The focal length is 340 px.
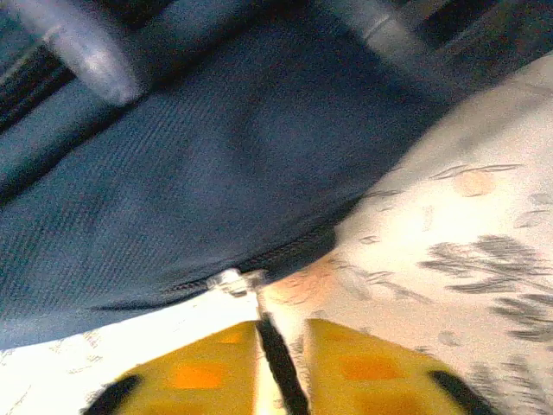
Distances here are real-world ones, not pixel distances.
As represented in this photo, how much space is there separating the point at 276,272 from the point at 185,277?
0.029 m

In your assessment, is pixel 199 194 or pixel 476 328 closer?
pixel 199 194

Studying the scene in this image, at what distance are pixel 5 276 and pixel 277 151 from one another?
6.3 centimetres

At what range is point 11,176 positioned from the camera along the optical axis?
68 mm

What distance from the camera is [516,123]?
4.29 inches

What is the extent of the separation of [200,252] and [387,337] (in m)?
0.061

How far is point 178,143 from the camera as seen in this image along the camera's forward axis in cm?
7.1

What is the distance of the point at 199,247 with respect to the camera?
0.260ft

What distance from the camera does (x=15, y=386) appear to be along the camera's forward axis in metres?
0.128

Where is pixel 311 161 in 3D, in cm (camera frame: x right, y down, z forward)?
(0.8, -1.1, 8.1)

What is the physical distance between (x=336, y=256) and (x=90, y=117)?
0.080 meters

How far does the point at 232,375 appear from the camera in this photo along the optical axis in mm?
64

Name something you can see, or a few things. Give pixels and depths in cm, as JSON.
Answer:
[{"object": "small metal zipper slider", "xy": [232, 280], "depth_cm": 10.5}]

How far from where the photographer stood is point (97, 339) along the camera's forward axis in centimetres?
12.5

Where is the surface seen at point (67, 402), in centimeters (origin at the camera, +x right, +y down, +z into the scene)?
(-7.6, 7.0, 12.0)

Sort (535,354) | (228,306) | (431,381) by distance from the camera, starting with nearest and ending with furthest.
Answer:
(431,381), (535,354), (228,306)

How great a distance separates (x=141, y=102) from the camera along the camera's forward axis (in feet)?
0.223

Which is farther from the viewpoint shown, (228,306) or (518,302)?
(228,306)
